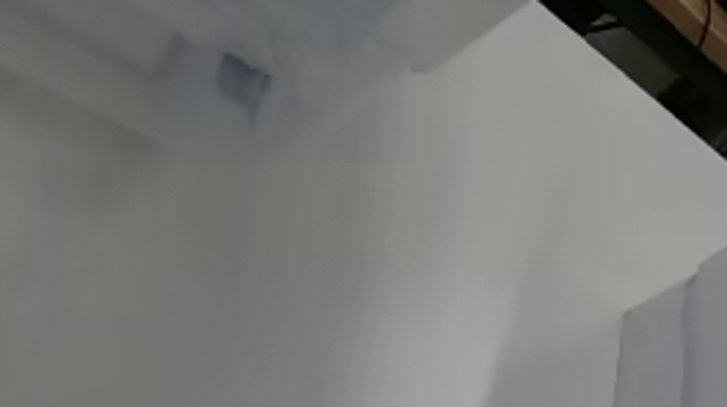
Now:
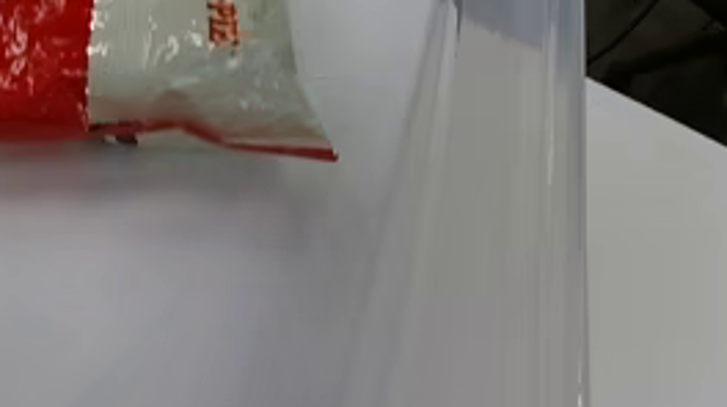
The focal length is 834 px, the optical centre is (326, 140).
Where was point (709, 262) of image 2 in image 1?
[546, 73]
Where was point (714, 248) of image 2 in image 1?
[549, 66]
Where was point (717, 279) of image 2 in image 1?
[551, 84]
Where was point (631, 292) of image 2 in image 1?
[497, 73]
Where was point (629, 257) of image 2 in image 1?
[496, 52]
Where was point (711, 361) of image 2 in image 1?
[545, 127]
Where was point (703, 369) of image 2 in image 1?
[540, 130]
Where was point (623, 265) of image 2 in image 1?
[492, 56]
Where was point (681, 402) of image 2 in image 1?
[526, 143]
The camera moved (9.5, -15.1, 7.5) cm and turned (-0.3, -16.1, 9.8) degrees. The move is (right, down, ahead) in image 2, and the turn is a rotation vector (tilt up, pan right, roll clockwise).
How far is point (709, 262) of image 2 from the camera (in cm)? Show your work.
Same point in image 1: (546, 73)
Lens distortion: small
Corrected for the turn = (546, 73) rotated by (0.3, 16.1, -9.8) degrees = (806, -3)
Shift in y = -3 - 262 = -265 px
Pixels from centre = -3 - 140 = -143 px
Depth = (focal length * move down - pixels from centre * move ahead) / shift = (834 * (-15.1) - (-143) * 7.5) / (-265) = (-12593.4 - (-1072.5)) / (-265) = -11520.9 / (-265) = 43.5 cm
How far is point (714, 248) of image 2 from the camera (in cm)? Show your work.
Same point in image 1: (549, 66)
Lens distortion: small
Corrected for the turn = (549, 66) rotated by (0.3, 16.1, -9.8) degrees = (808, -11)
Shift in y = -11 - 248 = -259 px
Pixels from centre = -11 - 140 = -151 px
Depth = (focal length * move down - pixels from centre * move ahead) / shift = (834 * (-15.1) - (-151) * 7.5) / (-259) = (-12593.4 - (-1132.5)) / (-259) = -11460.9 / (-259) = 44.3 cm
